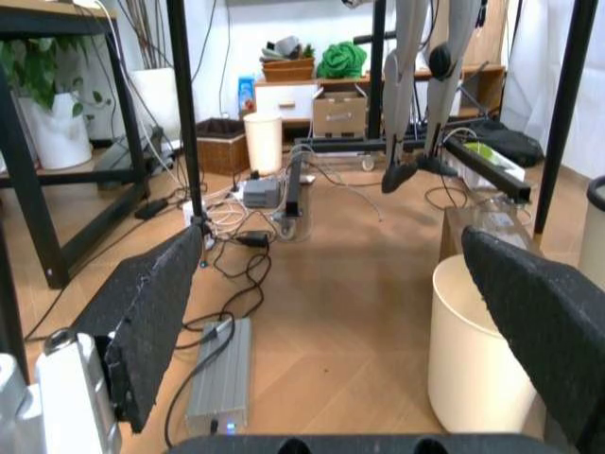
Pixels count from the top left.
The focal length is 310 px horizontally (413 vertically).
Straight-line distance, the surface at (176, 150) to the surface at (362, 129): 1.40m.
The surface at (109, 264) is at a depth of 1.25m.
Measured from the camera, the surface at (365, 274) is 1.13m away.
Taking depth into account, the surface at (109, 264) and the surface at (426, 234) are 1.34m apart.
